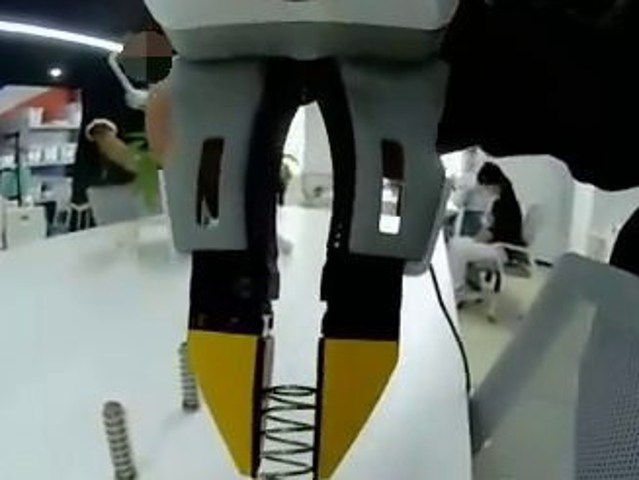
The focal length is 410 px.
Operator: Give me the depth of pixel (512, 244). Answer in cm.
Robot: 362 cm
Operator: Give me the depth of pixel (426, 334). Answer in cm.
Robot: 51 cm
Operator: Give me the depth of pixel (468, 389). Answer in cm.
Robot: 38 cm
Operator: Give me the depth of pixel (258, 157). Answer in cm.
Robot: 12 cm
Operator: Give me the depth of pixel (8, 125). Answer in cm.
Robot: 313 cm
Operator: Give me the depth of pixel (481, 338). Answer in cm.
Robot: 277 cm
